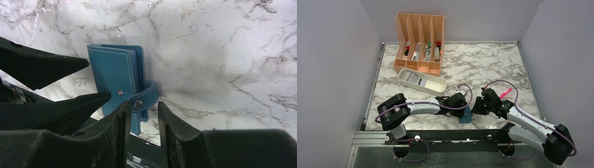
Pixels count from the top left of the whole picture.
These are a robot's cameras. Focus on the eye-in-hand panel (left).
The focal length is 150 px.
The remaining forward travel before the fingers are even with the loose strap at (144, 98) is 0.8cm.
